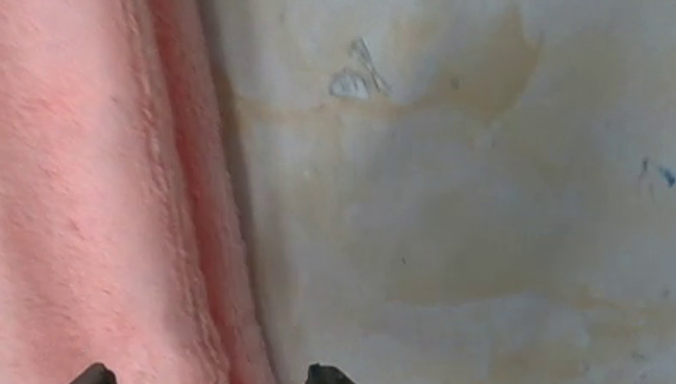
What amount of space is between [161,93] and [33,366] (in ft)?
0.273

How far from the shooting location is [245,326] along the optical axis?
0.170 meters

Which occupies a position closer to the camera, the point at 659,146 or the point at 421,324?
the point at 659,146

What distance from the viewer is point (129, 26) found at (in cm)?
14.5

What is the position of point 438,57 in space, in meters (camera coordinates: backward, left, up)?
(-0.145, -0.018, 0.025)

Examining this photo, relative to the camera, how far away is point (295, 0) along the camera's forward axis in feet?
0.494

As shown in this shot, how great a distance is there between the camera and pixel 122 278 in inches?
6.45

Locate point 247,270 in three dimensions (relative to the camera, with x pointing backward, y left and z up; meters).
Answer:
(-0.171, 0.021, -0.018)

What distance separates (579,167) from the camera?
0.143 m

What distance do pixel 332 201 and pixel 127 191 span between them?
0.144 feet

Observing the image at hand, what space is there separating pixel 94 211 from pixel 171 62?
3.8 centimetres

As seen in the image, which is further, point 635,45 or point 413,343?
point 413,343

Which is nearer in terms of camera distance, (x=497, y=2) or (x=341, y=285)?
(x=497, y=2)

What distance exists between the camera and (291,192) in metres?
0.162

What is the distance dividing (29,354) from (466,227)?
0.371ft

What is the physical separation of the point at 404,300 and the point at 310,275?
0.022 metres

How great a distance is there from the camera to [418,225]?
0.155m

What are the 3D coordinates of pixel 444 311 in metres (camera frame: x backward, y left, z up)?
(-0.159, -0.022, -0.025)

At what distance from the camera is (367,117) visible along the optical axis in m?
0.152

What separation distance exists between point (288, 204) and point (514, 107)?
0.051 metres

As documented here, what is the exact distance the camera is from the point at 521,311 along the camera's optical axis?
6.04 inches
